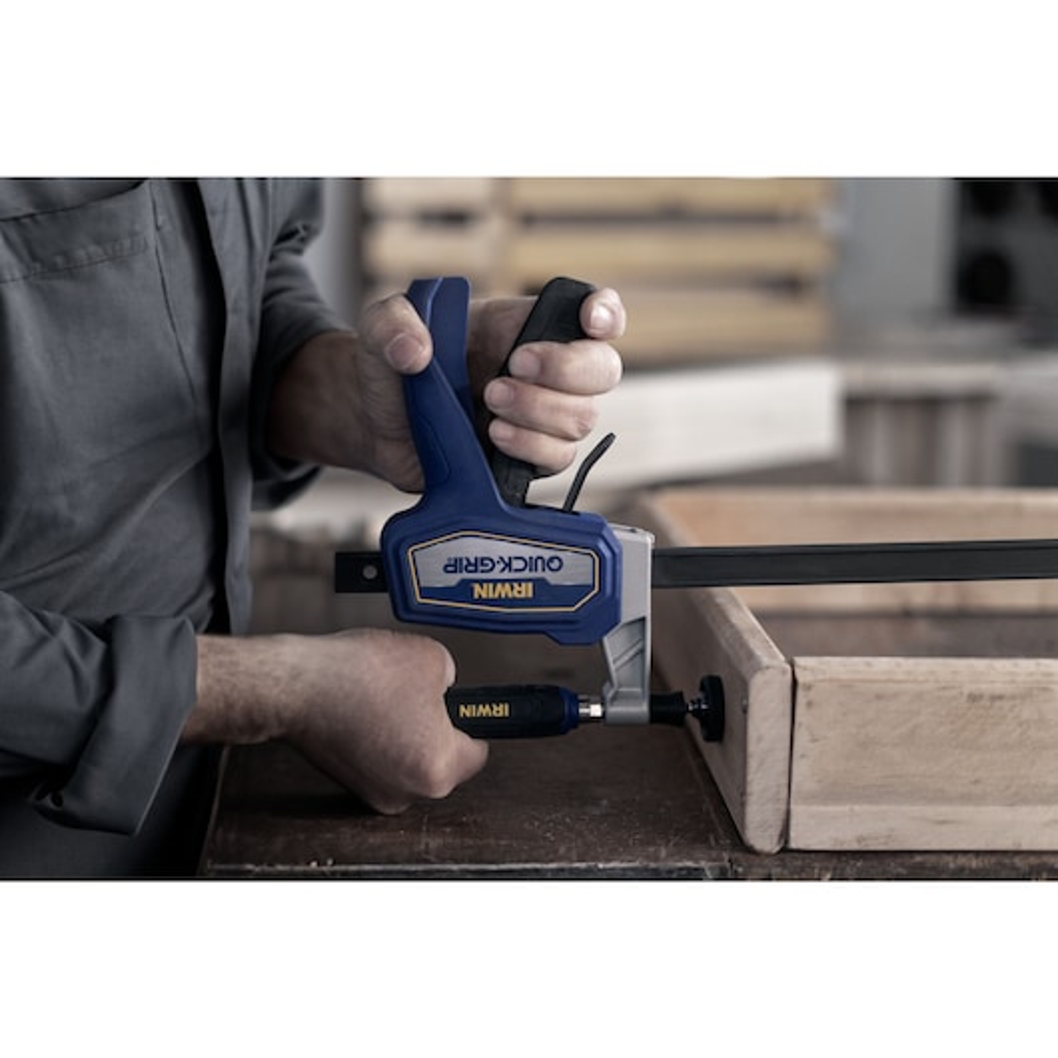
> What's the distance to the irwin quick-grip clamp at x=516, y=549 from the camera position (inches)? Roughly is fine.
43 in.
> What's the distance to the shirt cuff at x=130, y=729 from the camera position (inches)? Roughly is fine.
42 in.
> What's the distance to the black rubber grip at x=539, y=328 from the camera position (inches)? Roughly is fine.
43 in.
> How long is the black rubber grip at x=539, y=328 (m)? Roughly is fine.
0.11 m.
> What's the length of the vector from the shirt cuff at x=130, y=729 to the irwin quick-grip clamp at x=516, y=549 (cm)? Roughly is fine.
21 cm.
